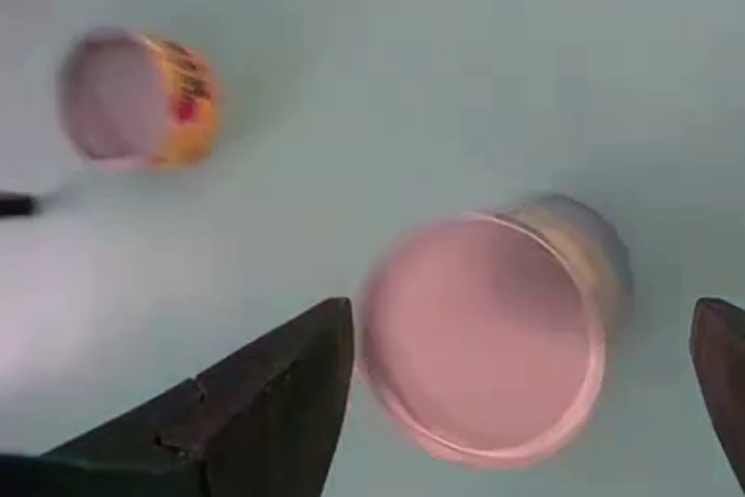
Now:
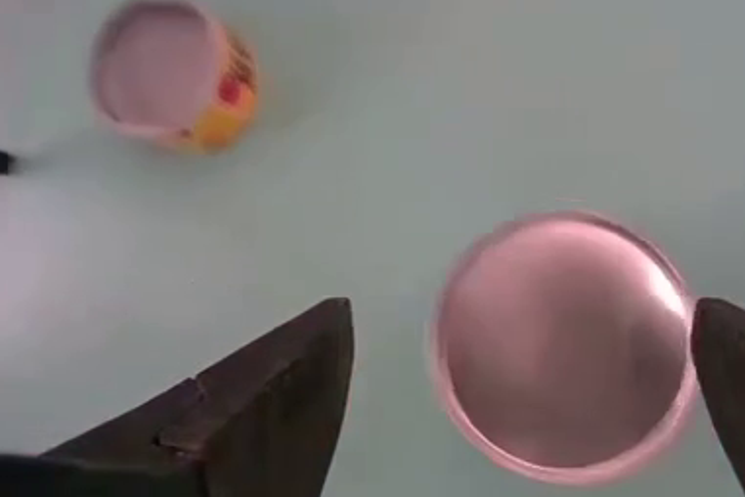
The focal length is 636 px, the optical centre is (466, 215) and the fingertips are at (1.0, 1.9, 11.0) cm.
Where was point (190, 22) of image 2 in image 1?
[137, 52]
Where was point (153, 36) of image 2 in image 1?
[109, 69]
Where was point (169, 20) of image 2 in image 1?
[119, 52]
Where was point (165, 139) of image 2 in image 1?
[143, 166]
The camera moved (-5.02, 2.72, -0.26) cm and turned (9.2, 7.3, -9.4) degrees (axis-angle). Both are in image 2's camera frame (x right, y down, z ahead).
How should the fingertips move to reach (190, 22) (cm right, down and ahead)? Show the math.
Same point in image 1: (137, 52)
Lens distortion: small
With the camera's turn undone = (137, 52) rotated by (-9.2, -7.3, 9.4) degrees = (66, 89)
Parallax in x = 66 − 190 = -124 px
Pixels from centre = 66 − 466 = -400 px
Depth = (focal length × move right − pixels from centre × move ahead) / parallax = (636 × (-5.02) − (-400) × (-0.26)) / (-124) = (-3192.72 − 104) / (-124) = -3296.72 / (-124) = 26.6 cm
Right of the camera = (x − centre x) × depth / focal length = (190 − 466) × 26.6 / 636 = -11.5 cm
Down from the camera = (y − centre y) × depth / focal length = (22 − 215) × 26.6 / 636 = -8.1 cm
Offset = (right, down, depth) − fingertips = (-11.5, -8.1, 26.6) − (1.0, 1.9, 11.0) = (-12.5, -10.0, 15.6) cm
Between the fingers? no
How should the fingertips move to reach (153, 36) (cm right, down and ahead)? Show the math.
Same point in image 1: (109, 69)
Lens distortion: small
With the camera's turn undone = (109, 69) rotated by (-9.2, -7.3, 9.4) degrees = (31, 100)
Parallax in x = 31 − 153 = -122 px
Pixels from centre = 31 − 466 = -435 px
Depth = (focal length × move right − pixels from centre × move ahead) / parallax = (636 × (-5.02) − (-435) × (-0.26)) / (-122) = (-3192.72 − 113.1) / (-122) = -3305.82 / (-122) = 27.1 cm
Right of the camera ≈ -13.4 cm
Down from the camera ≈ -7.7 cm
Offset = (right, down, depth) − fingertips = (-13.4, -7.7, 27.1) − (1.0, 1.9, 11.0) = (-14.4, -9.6, 16.1) cm
Between the fingers? no
